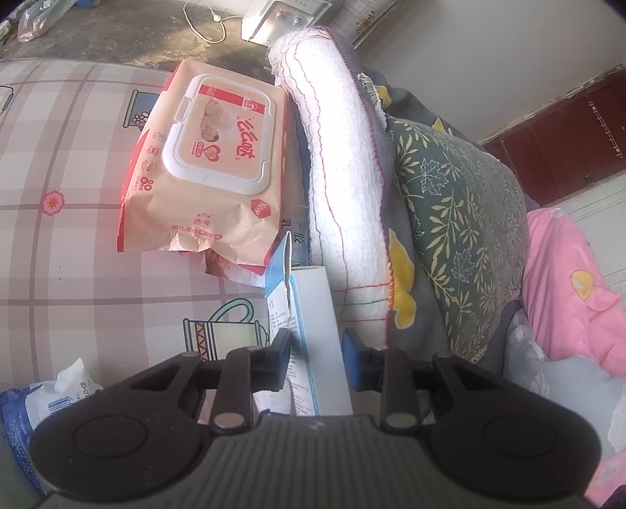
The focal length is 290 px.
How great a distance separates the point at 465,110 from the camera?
1.844 meters

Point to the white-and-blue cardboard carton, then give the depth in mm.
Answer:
(313, 337), 141 mm

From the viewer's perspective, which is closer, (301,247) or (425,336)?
(425,336)

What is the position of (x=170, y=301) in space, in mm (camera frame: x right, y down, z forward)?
(-104, 24, 190)

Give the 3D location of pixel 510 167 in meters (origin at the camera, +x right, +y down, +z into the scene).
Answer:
(1.680, -0.871, 2.015)

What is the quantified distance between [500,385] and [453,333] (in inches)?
7.62

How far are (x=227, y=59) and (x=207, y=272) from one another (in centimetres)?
116.1

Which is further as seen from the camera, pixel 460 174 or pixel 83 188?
pixel 460 174

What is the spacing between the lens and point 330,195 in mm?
204

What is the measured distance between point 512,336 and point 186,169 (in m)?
0.512

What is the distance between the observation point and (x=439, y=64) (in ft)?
4.660

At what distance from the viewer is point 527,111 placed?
69.70 inches

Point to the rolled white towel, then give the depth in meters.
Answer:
[340,188], 0.200 meters

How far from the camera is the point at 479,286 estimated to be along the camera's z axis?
266 mm

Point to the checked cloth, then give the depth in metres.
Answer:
(71, 251), 0.153 metres

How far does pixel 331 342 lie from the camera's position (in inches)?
5.68

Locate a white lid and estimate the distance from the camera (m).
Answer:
(207, 165), 0.173 m

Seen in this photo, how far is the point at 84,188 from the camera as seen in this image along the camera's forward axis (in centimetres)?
16.7

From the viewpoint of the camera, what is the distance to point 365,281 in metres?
0.189

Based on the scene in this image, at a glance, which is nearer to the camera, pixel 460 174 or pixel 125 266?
pixel 125 266

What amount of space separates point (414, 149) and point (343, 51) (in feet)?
0.409
